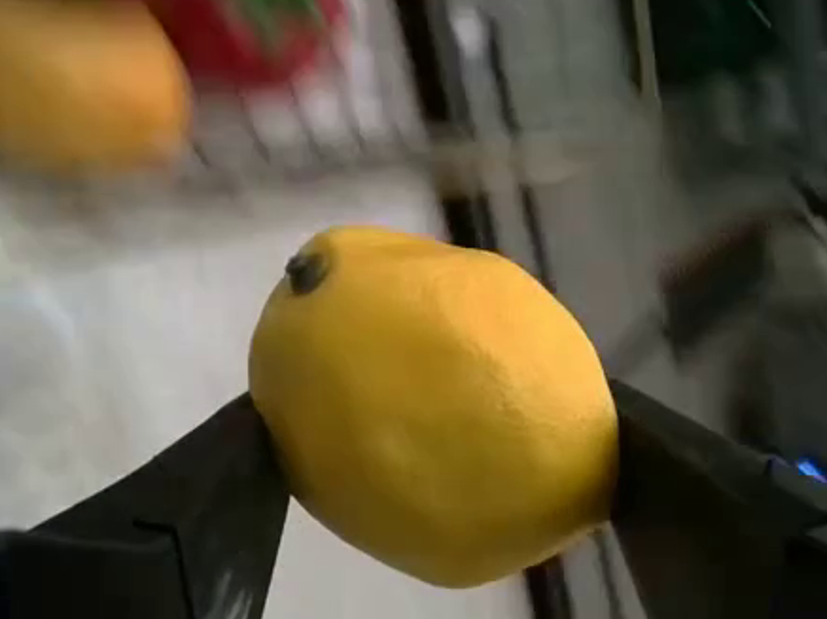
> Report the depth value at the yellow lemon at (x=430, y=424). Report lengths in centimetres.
7.7 centimetres
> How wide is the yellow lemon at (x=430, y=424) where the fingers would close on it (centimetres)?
5.4 centimetres
